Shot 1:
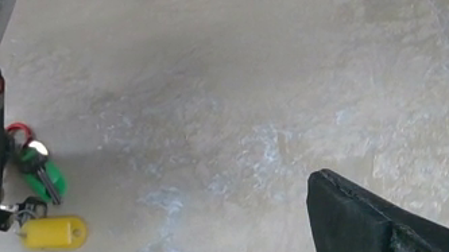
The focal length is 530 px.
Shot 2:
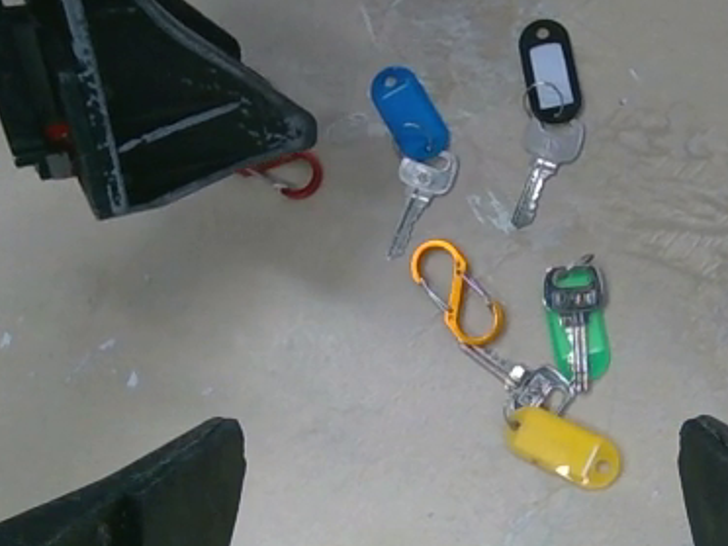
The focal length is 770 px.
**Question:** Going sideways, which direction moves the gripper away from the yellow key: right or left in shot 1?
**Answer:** right

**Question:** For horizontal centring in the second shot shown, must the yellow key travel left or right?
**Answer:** left

